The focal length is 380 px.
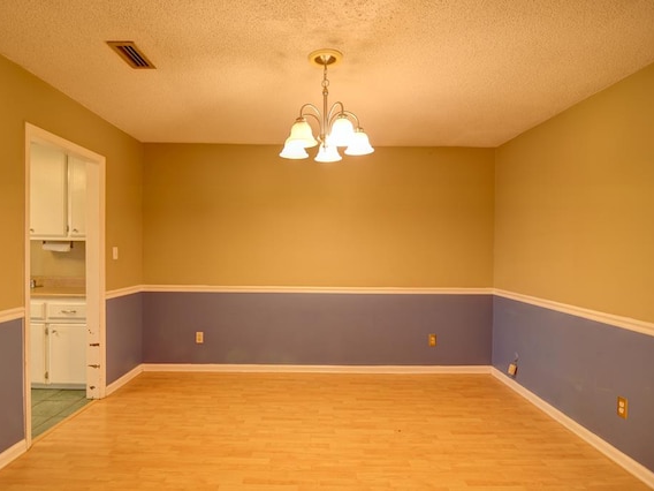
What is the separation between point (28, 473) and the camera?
2.25 metres

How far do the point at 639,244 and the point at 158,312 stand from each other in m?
4.25

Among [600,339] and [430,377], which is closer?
[600,339]

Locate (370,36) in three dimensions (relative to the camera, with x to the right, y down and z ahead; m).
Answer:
(0.23, -1.12, 2.02)

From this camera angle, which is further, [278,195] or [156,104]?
[278,195]

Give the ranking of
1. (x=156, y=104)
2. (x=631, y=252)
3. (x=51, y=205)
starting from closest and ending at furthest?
(x=631, y=252), (x=156, y=104), (x=51, y=205)

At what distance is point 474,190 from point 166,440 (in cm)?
378

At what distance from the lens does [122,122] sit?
11.4 feet

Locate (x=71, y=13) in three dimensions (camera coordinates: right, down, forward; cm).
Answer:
(-125, -113, 182)

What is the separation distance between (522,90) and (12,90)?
3.39m

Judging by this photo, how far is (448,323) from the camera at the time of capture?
4209 mm

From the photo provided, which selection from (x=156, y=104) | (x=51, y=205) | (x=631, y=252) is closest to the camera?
(x=631, y=252)

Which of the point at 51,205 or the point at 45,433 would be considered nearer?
the point at 45,433

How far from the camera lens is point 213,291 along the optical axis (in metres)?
4.14

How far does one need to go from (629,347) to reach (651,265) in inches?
21.7

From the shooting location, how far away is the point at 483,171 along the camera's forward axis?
4264mm

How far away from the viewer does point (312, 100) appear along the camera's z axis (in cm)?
290

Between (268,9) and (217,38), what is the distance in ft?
1.35

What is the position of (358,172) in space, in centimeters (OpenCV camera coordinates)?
(35, -81, 419)

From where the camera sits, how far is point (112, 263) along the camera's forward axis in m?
3.54

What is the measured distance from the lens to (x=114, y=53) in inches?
86.8

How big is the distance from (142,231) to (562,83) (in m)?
4.07

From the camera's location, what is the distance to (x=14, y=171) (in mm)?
2348
